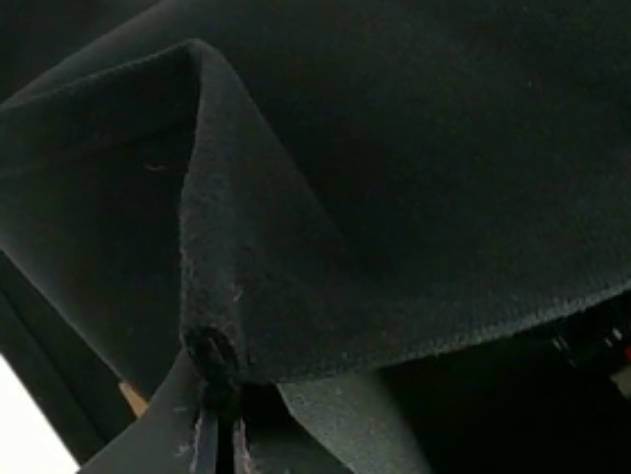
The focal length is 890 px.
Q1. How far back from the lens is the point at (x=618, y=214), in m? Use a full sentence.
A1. In this image, the depth of the point at (x=618, y=214) is roughly 0.154 m.

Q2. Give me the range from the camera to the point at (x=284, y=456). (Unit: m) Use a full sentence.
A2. The depth of the point at (x=284, y=456) is 0.099 m.

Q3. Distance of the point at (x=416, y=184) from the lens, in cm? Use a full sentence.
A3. Seen from the camera, the point at (x=416, y=184) lies at a depth of 16.6 cm.

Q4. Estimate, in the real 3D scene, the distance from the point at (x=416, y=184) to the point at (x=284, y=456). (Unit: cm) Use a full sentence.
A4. A string stretched from the point at (x=416, y=184) to the point at (x=284, y=456) would measure 7.8 cm.

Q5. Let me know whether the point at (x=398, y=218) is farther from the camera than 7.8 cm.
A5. Yes

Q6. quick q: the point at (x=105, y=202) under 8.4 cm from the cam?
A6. No

